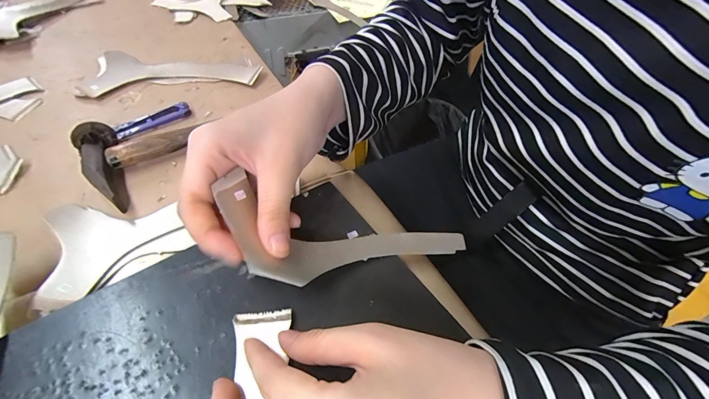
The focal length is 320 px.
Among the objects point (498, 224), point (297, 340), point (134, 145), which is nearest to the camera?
point (297, 340)

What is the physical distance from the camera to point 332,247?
0.723 ft

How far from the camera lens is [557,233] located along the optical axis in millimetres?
320

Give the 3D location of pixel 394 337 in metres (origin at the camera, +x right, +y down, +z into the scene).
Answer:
(0.019, 0.068, 0.157)

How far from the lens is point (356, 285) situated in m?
0.22

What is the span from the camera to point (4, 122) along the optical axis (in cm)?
32.6

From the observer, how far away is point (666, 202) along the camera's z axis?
21.2 centimetres

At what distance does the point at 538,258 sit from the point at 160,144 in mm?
383

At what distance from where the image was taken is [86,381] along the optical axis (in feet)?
0.56

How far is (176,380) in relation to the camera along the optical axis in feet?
0.57

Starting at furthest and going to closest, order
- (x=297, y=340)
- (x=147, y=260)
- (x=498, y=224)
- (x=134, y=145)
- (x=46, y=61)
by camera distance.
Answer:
1. (x=46, y=61)
2. (x=498, y=224)
3. (x=134, y=145)
4. (x=147, y=260)
5. (x=297, y=340)

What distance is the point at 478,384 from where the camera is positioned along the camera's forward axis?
13.7 cm

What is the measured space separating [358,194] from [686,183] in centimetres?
22.0

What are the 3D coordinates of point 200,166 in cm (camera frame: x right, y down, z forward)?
(-8.4, -1.8, 17.6)

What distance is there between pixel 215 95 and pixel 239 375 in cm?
30.7

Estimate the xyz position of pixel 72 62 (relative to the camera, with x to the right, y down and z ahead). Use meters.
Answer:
(-0.343, -0.167, 0.393)

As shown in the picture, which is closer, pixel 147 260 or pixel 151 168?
pixel 147 260

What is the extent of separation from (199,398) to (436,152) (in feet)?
1.45

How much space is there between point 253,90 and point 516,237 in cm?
33.6

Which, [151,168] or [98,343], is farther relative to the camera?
[151,168]

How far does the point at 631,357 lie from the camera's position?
0.16 metres

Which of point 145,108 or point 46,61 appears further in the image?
point 46,61

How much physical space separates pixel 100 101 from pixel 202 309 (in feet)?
0.96
